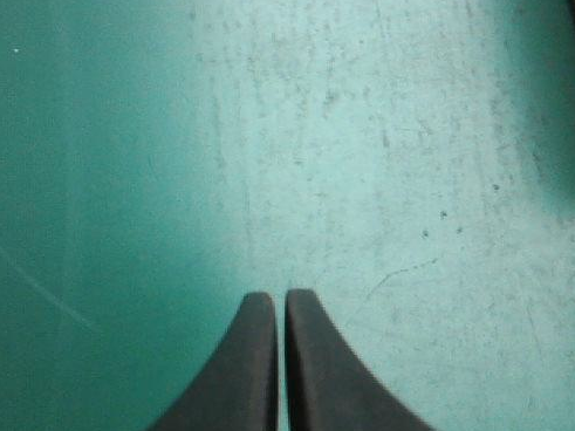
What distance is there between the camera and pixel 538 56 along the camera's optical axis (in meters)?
0.286

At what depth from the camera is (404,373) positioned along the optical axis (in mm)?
266

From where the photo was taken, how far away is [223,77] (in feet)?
0.875

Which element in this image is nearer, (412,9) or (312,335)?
(312,335)

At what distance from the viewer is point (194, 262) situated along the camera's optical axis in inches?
10.18

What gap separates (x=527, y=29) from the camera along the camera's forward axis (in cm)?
28.7

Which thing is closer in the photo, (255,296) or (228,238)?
(255,296)

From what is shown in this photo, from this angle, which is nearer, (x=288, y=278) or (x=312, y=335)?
(x=312, y=335)

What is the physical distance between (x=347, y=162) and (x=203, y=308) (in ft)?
0.307

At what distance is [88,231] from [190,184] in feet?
0.160

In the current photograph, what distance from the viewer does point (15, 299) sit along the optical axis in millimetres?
249

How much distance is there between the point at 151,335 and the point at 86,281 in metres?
0.037

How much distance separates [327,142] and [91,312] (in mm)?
129

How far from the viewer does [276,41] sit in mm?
271

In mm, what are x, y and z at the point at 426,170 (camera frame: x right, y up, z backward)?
(66, 21, -275)

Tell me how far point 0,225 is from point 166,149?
3.08 inches

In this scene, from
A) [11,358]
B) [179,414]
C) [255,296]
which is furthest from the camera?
[11,358]

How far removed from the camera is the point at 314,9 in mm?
275

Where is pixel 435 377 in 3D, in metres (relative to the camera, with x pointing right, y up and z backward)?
(0.066, -0.072, -0.267)

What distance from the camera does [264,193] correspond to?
0.265 metres

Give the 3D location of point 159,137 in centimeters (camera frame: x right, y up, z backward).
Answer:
(-5.8, 3.6, -26.1)

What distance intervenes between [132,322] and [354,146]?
0.127 meters

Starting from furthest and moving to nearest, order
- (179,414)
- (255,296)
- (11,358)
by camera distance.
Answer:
(11,358) → (255,296) → (179,414)
